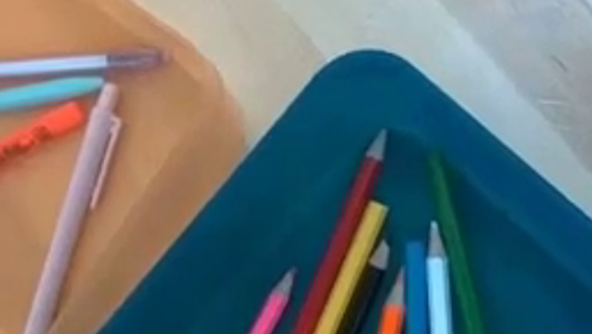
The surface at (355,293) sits 27.2 cm from the camera.
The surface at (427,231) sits 27.2 cm from the camera.
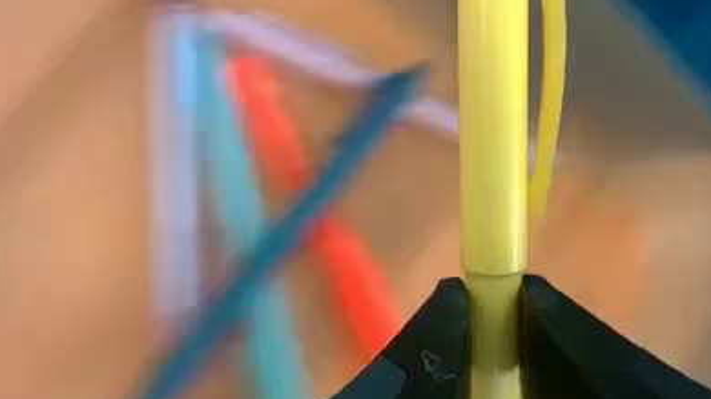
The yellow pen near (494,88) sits 9.0 cm from the camera.
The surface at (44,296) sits 16.5 cm from the camera.
